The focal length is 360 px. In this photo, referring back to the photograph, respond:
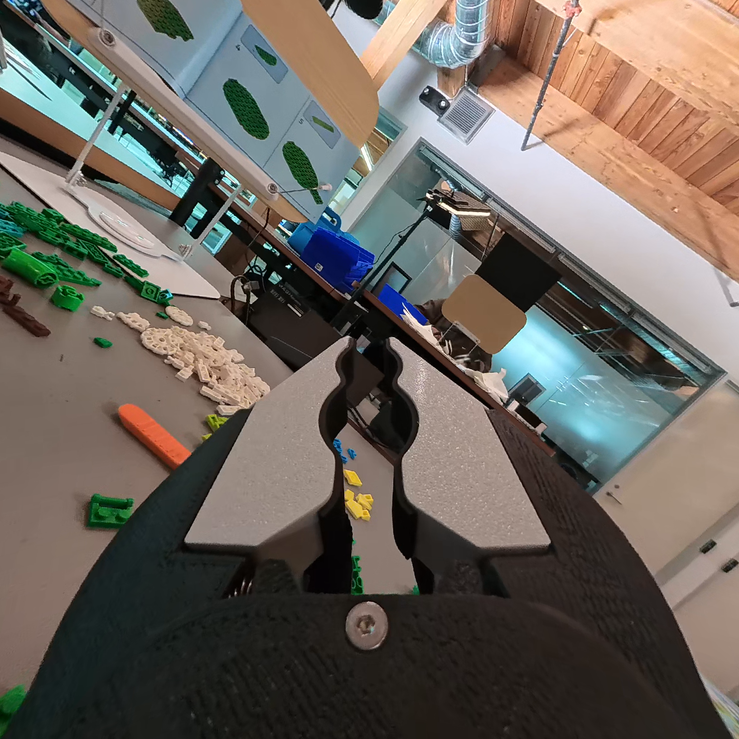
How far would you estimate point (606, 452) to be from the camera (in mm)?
3655

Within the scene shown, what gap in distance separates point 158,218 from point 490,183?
381.5 cm

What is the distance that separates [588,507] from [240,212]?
2114mm

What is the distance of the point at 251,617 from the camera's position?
0.051 m

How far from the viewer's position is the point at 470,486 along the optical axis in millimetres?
74

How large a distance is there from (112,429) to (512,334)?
1.651 meters

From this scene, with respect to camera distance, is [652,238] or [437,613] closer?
[437,613]

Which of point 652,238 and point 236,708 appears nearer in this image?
point 236,708

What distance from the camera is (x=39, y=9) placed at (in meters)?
2.366

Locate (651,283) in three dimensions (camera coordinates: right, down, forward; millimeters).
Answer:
(2672, -810, 3444)

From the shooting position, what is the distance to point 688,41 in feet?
7.251

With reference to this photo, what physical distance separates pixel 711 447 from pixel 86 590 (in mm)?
4733

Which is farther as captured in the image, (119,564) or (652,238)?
(652,238)

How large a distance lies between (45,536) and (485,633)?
168mm

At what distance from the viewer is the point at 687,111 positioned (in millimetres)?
2778

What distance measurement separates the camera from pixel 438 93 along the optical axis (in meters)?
3.657

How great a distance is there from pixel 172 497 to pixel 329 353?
63mm

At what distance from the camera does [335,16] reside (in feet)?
12.378

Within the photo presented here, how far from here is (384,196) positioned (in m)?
4.063

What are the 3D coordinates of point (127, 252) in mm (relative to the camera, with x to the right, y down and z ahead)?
(-275, -133, 417)

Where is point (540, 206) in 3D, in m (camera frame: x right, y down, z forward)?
(1.699, -1.614, 3.625)
